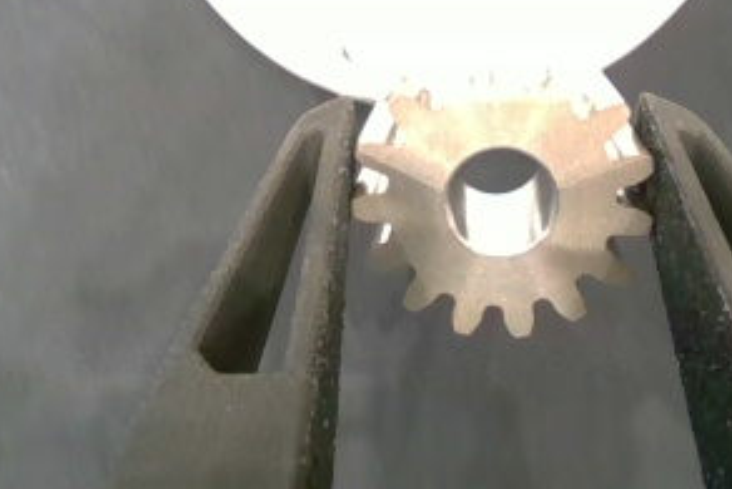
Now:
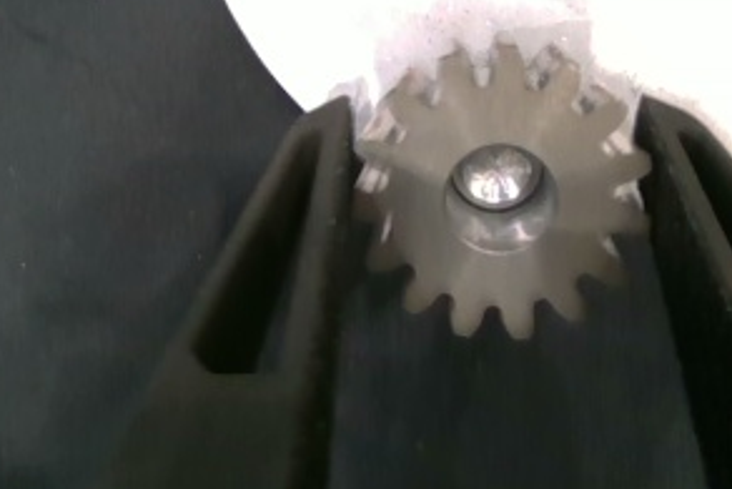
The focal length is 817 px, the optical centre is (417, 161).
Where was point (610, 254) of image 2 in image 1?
on the gripper
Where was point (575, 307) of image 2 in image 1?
on the gripper
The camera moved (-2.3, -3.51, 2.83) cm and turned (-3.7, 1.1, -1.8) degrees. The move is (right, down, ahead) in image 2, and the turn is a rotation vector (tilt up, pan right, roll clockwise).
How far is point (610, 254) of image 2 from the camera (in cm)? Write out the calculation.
In image 1: it moves with the camera, so can't triangulate
Estimated depth: about 11.3 cm
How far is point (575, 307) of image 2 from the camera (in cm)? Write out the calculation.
In image 1: it moves with the camera, so can't triangulate
Estimated depth: about 11.5 cm
